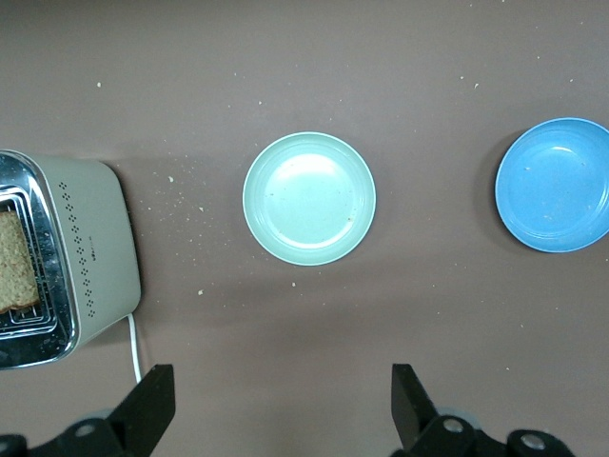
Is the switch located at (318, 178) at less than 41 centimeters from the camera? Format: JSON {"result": null}
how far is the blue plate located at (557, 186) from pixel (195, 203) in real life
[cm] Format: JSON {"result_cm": 55.7}
